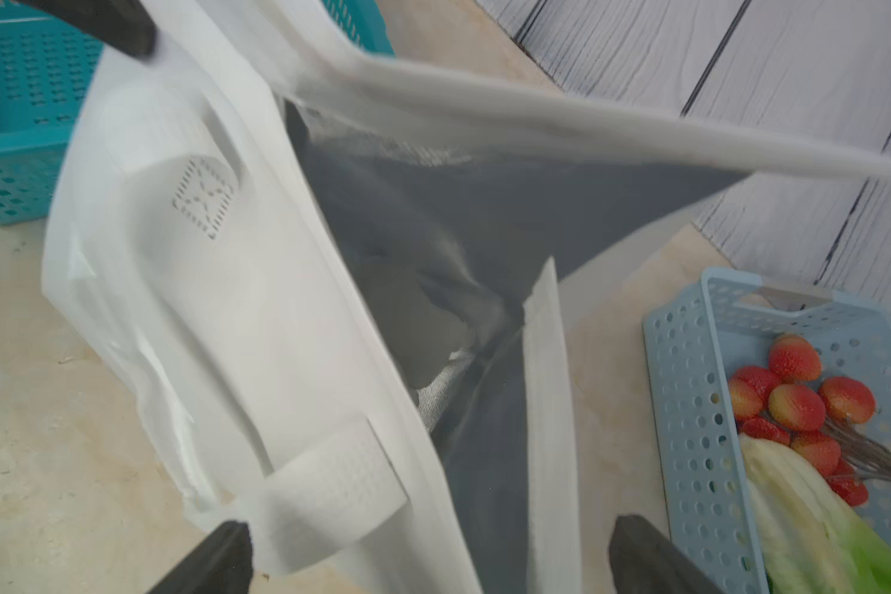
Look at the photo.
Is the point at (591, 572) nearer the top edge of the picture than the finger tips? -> No.
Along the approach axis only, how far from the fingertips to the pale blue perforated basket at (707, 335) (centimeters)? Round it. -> Something like 21 centimeters.
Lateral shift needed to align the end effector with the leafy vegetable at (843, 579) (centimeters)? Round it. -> I'd say 28 centimeters to the right.
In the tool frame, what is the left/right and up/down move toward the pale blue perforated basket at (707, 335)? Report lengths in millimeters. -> Move the gripper 219 millimeters to the right and 78 millimeters down.
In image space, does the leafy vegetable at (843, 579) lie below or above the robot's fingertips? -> The leafy vegetable at (843, 579) appears below the robot's fingertips in the 2D image.
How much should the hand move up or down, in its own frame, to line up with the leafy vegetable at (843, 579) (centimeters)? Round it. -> The TCP, moving up or down in the tool frame to center on the leafy vegetable at (843, 579), needs to go 19 centimeters down.
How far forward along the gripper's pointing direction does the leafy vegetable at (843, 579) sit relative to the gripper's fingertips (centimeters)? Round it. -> 10 centimeters along the approach axis.
